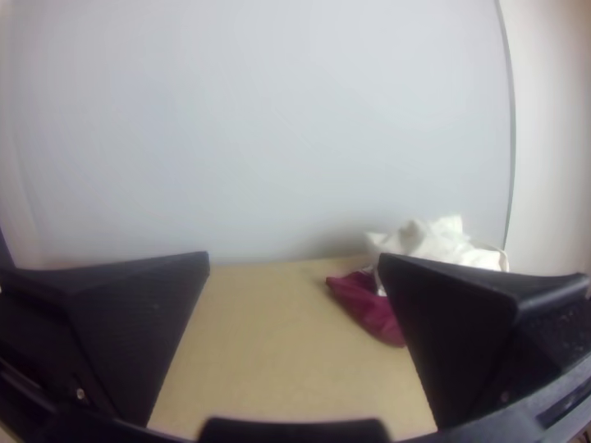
The distance from the camera to the point at (162, 191) is 73.7 centimetres.
The estimated depth of the maroon cloth located at (370, 308) from the camera is 42.0 centimetres.
The point at (96, 141) appears at a camera distance of 69.5 centimetres.
The vector from the point at (199, 385) to the maroon cloth located at (370, 308) has a length of 28.6 centimetres.
The estimated depth of the point at (425, 162) from the camera is 64.8 centimetres.
The point at (387, 417) has a depth from the camera of 26.7 centimetres.
Between the point at (376, 165) and the point at (199, 385), the more distant from the lens is the point at (376, 165).
